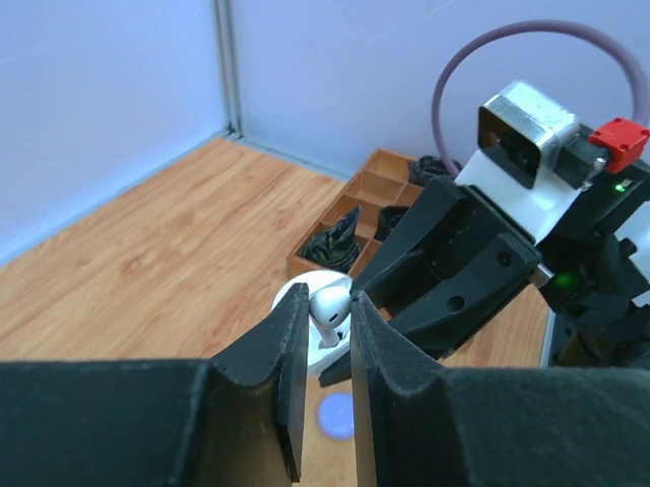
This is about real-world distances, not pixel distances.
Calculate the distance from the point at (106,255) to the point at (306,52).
About 50.7 cm

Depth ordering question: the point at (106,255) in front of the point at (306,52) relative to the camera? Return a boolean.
True

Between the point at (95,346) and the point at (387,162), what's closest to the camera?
The point at (95,346)

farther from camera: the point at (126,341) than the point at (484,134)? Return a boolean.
True

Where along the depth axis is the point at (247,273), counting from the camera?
About 57.8 cm

